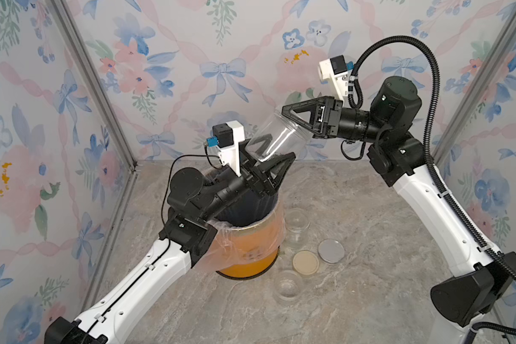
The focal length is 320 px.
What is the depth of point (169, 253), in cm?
51.9
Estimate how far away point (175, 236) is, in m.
0.55
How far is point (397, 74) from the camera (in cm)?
99.5
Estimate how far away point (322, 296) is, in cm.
90.7
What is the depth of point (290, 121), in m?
0.56
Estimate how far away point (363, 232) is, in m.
1.04
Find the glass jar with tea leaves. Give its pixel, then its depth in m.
(296, 220), 0.937 m
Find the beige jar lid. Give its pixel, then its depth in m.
(304, 262), 0.958 m
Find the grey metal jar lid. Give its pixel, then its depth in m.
(329, 251), 0.992 m
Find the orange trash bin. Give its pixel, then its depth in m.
(253, 252), 0.822 m
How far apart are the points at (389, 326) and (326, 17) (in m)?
0.86
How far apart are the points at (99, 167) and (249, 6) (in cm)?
69.3
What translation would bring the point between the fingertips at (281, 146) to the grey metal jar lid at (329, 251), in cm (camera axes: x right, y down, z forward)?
16.9, 26.8, 38.2
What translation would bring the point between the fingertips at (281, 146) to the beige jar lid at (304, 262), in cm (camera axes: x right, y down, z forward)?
8.8, 29.6, 34.8
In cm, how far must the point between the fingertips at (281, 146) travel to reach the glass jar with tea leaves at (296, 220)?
37.2
